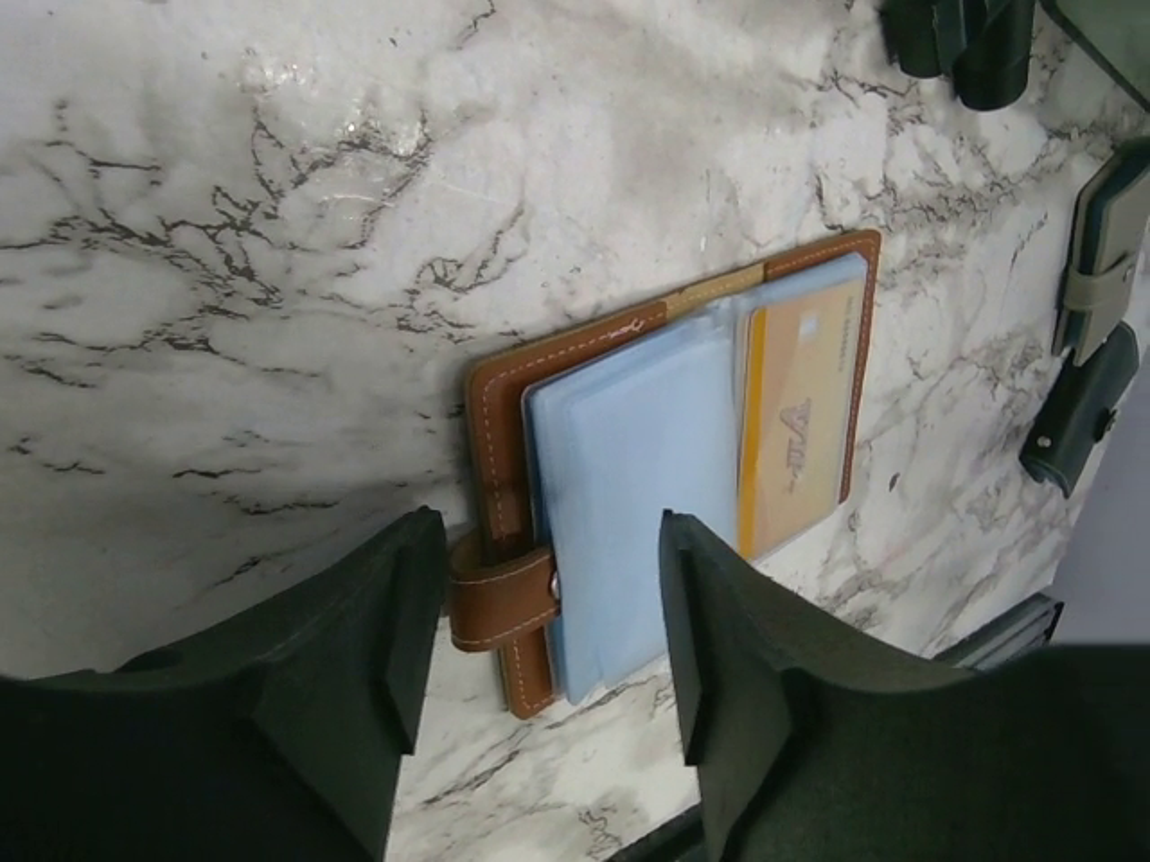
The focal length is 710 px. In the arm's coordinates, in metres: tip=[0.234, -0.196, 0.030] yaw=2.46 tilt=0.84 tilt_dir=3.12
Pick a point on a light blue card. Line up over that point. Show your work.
Light blue card: at (628, 483)
Where the gripper would land: (512, 507)
Offset right in the picture ~ 0.027 m
Offset up in the picture ~ 0.000 m
Picture right, in the arm's axes = (cos(yaw), sin(yaw)) = (cos(2.46), sin(2.46)) = (-0.777, 0.630)
Picture up, in the arm's axes = (-sin(yaw), cos(yaw)) = (-0.630, -0.777)
Move = offset right * picture right + offset up * picture up = 0.027 * (-0.777, 0.630) + 0.000 * (-0.630, -0.777) = (-0.021, 0.017) m
New position = tip + move = (0.234, -0.196) + (-0.021, 0.017) = (0.213, -0.179) m
Length of the move = sqrt((-0.021)**2 + 0.017**2) = 0.027 m
Lined up to begin with (within 0.02 m)? 0.027 >= 0.02, so no
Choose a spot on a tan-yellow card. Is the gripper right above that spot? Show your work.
Tan-yellow card: at (800, 421)
Where the gripper would land: (512, 507)
Offset right in the picture ~ 0.109 m
Offset up in the picture ~ -0.006 m (measured parallel to the ground, though from here the point appears above the landing spot)
Picture right, in the arm's axes = (cos(yaw), sin(yaw)) = (cos(2.46), sin(2.46)) = (-0.777, 0.630)
Picture up, in the arm's axes = (-sin(yaw), cos(yaw)) = (-0.630, -0.777)
Move = offset right * picture right + offset up * picture up = 0.109 * (-0.777, 0.630) + (-0.006) * (-0.630, -0.777) = (-0.081, 0.073) m
New position = tip + move = (0.234, -0.196) + (-0.081, 0.073) = (0.153, -0.123) m
Length of the move = sqrt((-0.081)**2 + 0.073**2) = 0.109 m
Lined up (within 0.02 m)? 0.109 >= 0.02, so no
